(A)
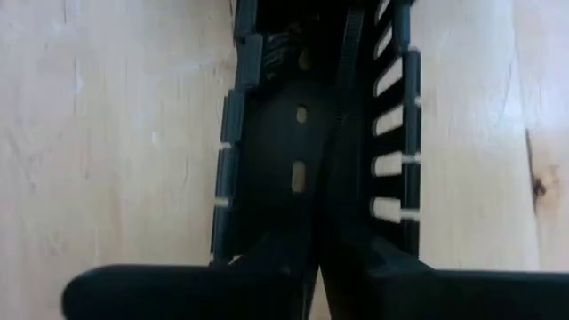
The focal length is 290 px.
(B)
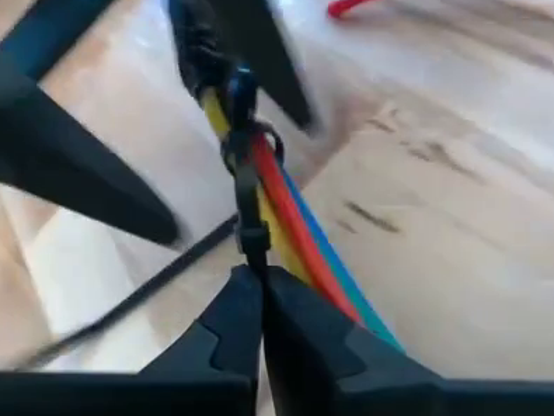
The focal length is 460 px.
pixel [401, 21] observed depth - 134 mm
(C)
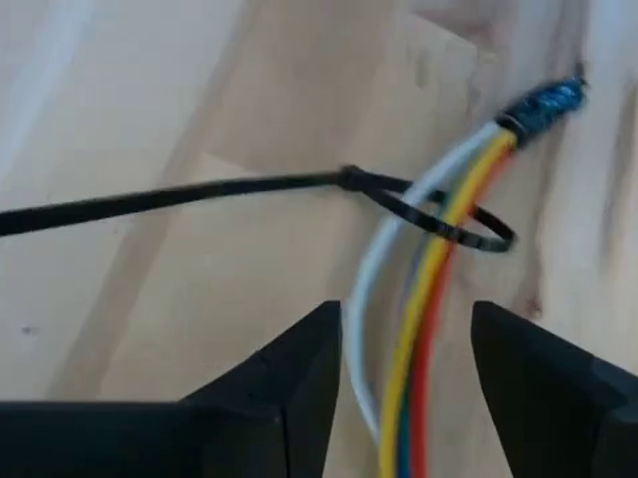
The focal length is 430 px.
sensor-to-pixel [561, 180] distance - 164 mm
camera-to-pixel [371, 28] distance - 155 mm
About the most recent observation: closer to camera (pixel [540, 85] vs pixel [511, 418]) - pixel [511, 418]
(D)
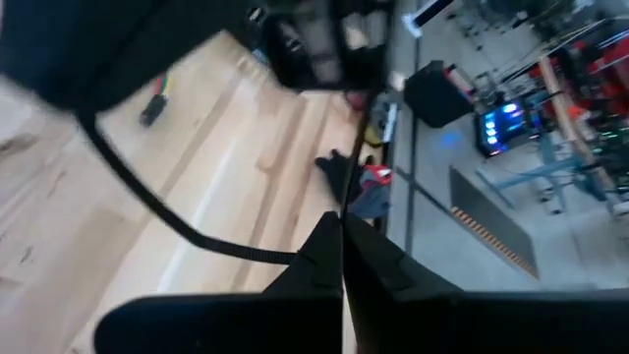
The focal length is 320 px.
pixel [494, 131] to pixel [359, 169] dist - 3909 mm
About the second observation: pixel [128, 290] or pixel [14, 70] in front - pixel [14, 70]
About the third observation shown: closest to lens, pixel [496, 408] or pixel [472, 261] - pixel [496, 408]
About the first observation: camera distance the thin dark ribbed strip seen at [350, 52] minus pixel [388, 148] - 20 mm
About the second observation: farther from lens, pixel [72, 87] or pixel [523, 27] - pixel [72, 87]
